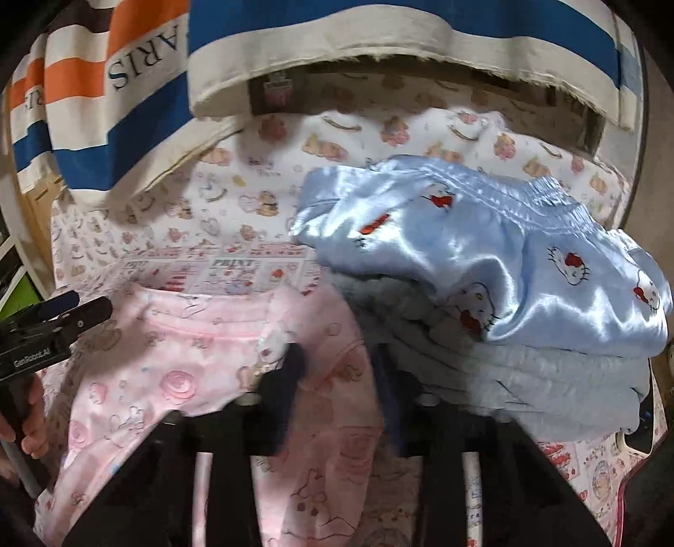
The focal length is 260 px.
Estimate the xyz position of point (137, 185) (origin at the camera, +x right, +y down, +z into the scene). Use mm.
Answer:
(-249, -123, 234)

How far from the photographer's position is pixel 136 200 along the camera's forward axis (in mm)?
296

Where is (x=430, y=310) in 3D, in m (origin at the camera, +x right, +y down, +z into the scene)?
(0.048, 0.014, 0.128)

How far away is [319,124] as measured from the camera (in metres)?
0.23

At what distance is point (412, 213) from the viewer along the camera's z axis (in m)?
0.12

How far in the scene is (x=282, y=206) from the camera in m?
0.30

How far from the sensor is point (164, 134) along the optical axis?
0.22m

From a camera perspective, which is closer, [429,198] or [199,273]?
[429,198]

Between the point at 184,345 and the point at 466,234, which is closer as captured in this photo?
the point at 466,234

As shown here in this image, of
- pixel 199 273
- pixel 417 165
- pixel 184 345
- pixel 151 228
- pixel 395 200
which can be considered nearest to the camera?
pixel 395 200

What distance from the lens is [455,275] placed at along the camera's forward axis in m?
0.10

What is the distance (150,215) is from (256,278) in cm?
23.6

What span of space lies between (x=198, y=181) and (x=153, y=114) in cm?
11.3

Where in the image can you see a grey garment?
[525, 388]

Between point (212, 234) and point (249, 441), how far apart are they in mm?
330

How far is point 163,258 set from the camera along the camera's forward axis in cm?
29.6

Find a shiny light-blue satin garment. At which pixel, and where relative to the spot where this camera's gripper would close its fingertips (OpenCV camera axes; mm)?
[483, 252], offset (59, -50, -35)

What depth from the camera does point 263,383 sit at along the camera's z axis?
9.0cm

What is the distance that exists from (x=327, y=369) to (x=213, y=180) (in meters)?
0.28
